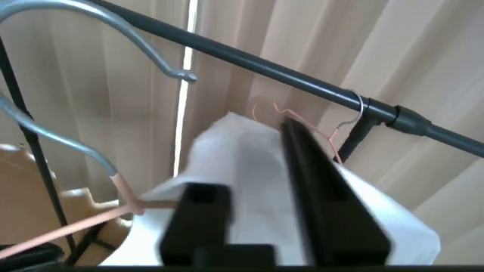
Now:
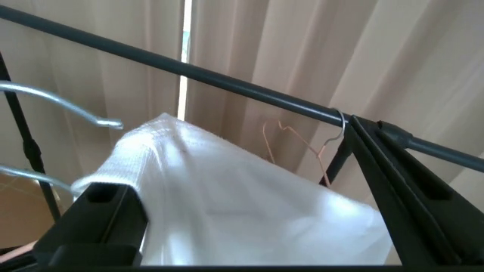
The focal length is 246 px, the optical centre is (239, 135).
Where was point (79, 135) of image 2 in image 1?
[79, 109]
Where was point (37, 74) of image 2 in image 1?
[35, 42]
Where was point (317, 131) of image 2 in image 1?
[325, 113]
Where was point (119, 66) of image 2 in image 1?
[122, 36]
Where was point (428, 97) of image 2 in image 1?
[445, 85]
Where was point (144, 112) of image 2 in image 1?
[147, 88]
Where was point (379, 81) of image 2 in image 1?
[395, 65]
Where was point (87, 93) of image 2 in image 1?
[87, 64]
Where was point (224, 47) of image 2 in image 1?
[233, 21]
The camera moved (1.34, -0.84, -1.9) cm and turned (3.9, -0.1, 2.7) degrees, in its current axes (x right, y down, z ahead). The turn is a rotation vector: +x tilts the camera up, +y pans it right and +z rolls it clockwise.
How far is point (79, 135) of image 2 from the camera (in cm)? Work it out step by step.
In image 1: (79, 109)
Lens distortion: small
With the camera's turn undone = (79, 109) rotated by (-3.9, 0.1, -2.7) degrees = (80, 133)
Shift in y = 133 - 135 = -2 px, too small to triangulate
Depth by eye ≈ 84.2 cm
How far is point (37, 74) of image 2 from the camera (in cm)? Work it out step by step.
In image 1: (35, 42)
Lens distortion: small
With the camera's turn undone = (35, 42) rotated by (-3.9, 0.1, -2.7) degrees = (36, 70)
Shift in y = 70 - 74 = -4 px, too small to triangulate
Depth by eye ≈ 69.3 cm
